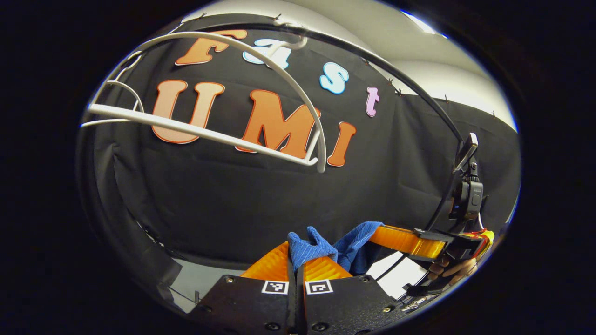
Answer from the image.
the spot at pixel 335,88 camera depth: 67 cm
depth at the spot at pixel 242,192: 66 cm
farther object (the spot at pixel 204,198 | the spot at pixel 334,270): the spot at pixel 204,198
